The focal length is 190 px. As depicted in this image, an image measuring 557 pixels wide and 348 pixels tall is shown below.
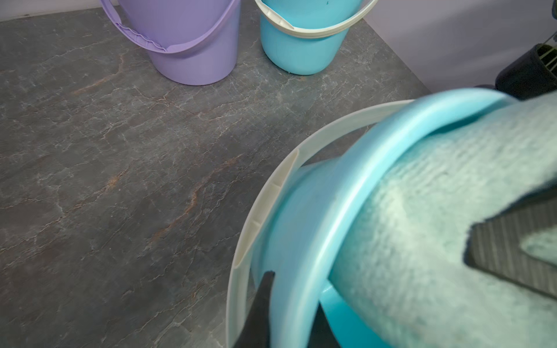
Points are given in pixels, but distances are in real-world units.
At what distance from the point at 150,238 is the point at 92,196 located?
97mm

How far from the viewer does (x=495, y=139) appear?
6.2cm

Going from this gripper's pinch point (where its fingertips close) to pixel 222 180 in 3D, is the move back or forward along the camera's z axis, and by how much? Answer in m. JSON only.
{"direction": "forward", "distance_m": 0.212}

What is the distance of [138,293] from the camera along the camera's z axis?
0.773 ft

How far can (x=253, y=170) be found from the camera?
323 mm

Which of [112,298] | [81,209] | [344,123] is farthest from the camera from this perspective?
[81,209]

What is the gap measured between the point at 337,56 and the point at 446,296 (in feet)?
1.708

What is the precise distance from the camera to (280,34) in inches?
13.44

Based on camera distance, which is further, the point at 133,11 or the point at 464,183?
the point at 133,11

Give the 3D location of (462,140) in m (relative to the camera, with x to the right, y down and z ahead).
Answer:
(0.060, -0.010, 0.065)

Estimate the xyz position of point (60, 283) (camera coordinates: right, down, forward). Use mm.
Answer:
(-256, 121, 226)

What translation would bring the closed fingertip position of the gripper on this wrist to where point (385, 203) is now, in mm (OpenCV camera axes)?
(34, -41, -31)

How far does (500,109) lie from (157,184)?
1.117ft

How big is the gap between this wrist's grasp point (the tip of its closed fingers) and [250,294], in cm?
12.7

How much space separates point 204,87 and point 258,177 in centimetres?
19.6

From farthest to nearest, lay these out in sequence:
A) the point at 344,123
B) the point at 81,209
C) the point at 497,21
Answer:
the point at 497,21
the point at 81,209
the point at 344,123

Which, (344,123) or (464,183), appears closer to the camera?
(464,183)

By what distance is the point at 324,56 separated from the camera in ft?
1.270

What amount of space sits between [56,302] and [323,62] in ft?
1.710

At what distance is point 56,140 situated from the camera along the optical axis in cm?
28.3

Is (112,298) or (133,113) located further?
(133,113)

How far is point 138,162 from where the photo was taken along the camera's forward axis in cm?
29.4

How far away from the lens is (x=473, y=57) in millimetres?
454

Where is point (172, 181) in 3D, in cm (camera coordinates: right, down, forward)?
(-16.2, 1.4, 29.2)

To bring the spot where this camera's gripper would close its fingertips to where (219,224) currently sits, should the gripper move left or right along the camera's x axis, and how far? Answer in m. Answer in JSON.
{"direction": "left", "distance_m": 0.089}

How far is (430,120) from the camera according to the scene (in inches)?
2.51

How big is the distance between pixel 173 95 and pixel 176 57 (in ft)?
0.229
